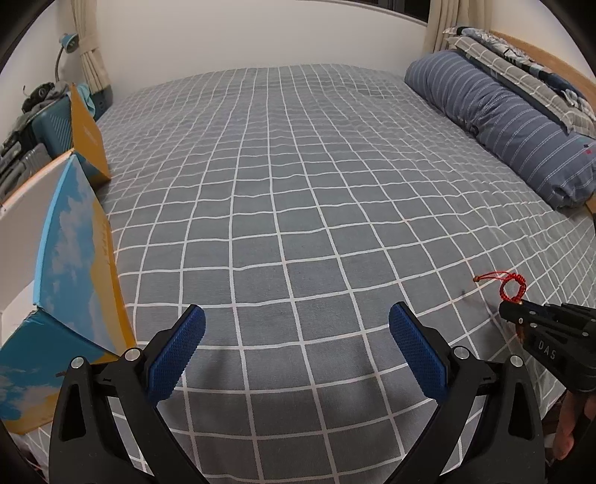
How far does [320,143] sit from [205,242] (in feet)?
0.930

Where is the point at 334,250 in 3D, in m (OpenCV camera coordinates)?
(0.036, 0.006, 0.216)

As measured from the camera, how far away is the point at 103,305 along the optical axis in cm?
12.8

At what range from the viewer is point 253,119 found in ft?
1.592

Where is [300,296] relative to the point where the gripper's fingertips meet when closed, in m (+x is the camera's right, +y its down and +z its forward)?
(0.004, 0.008, 0.057)

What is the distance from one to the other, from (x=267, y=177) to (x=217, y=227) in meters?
0.109

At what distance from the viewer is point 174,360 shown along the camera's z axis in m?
0.074

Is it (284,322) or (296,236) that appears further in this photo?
(296,236)

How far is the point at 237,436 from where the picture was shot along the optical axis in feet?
0.374

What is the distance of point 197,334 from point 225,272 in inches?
4.07

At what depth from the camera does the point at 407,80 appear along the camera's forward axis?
30.22 inches

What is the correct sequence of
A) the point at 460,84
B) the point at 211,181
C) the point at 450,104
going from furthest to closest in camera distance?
the point at 450,104 → the point at 460,84 → the point at 211,181

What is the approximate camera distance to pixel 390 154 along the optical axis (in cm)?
37.1

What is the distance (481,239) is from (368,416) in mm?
256

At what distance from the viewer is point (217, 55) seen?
74.0 centimetres

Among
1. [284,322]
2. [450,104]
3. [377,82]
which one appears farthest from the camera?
[377,82]

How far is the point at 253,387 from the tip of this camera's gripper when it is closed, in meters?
0.077

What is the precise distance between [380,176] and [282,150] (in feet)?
0.544

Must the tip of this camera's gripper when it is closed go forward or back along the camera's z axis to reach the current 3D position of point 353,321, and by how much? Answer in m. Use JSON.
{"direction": "forward", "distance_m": 0.043}

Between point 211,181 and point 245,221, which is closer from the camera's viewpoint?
point 245,221

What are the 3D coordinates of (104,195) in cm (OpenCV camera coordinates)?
(-34.4, -8.8, 29.7)

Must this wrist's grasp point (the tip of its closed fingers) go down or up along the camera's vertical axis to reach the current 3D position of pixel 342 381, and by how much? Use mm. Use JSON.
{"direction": "down", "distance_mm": 66}

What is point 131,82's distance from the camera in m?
0.704

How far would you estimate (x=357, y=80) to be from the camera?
0.738 meters

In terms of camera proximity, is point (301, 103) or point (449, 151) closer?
point (449, 151)

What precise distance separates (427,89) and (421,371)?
3.380 ft

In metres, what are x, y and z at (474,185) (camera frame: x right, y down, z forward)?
(0.325, -0.108, 0.316)
